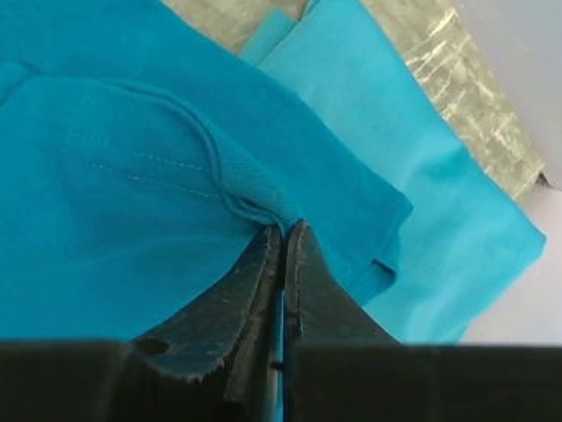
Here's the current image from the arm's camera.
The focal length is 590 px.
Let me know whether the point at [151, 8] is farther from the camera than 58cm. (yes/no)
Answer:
No.
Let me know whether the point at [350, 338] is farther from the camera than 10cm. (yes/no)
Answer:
No.
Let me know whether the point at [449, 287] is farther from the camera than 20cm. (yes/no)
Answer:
Yes.
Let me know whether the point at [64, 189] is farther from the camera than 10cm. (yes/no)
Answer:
Yes.
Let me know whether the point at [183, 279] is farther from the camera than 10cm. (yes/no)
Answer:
Yes.
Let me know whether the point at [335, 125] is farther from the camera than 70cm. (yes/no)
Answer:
No.
